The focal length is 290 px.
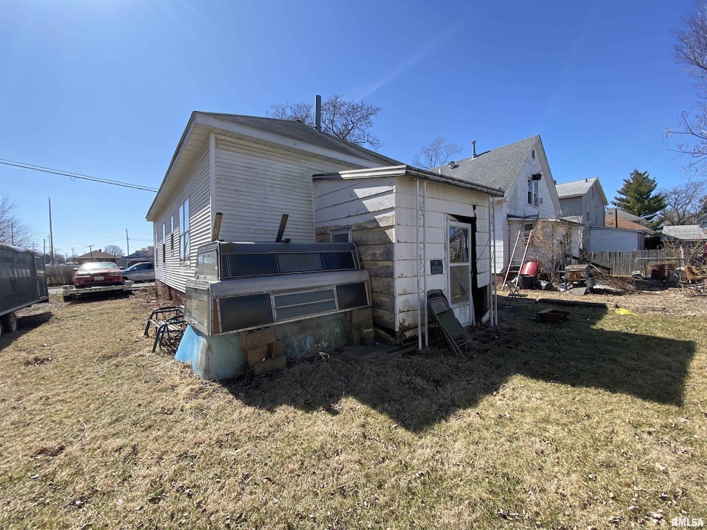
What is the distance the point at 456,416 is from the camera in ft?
9.97

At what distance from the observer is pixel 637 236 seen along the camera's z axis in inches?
910

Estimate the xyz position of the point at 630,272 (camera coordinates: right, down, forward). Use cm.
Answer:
(1378, 36, 1456)

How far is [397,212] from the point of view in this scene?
15.7 ft

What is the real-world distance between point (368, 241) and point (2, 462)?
4825mm

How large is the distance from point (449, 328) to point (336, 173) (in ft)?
12.2

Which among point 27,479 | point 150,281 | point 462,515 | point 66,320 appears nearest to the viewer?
point 462,515

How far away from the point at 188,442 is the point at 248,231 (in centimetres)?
420

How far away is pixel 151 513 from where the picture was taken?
199cm

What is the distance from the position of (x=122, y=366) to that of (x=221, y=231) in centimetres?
277

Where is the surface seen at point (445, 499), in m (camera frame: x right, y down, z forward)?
(0.64, 1.64, 2.04)

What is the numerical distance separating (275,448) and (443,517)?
1466 millimetres

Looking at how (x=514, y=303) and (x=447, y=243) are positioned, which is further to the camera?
(x=514, y=303)

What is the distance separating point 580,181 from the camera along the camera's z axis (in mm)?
28172

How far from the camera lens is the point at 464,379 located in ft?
12.9

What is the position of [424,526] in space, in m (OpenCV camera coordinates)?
(0.45, 1.65, 1.84)

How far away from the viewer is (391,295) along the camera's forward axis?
493 cm

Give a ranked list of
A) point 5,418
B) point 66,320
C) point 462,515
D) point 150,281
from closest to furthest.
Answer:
1. point 462,515
2. point 5,418
3. point 66,320
4. point 150,281

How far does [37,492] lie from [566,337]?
7384mm

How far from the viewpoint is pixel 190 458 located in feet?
8.23

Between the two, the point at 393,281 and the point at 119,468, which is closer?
the point at 119,468

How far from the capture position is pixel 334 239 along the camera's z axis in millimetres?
6305
